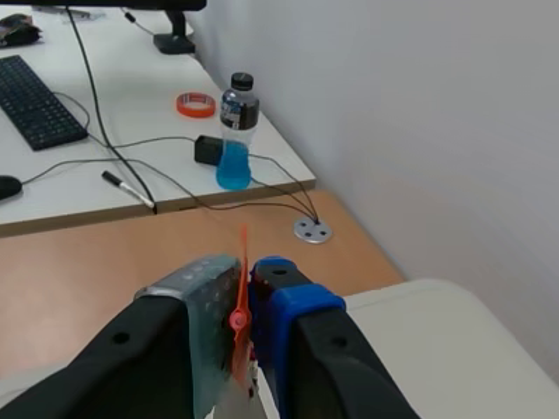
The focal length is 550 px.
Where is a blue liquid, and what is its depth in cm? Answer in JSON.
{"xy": [233, 173], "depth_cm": 107.2}
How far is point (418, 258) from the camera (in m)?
0.93
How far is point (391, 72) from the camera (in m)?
0.88
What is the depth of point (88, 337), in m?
0.78
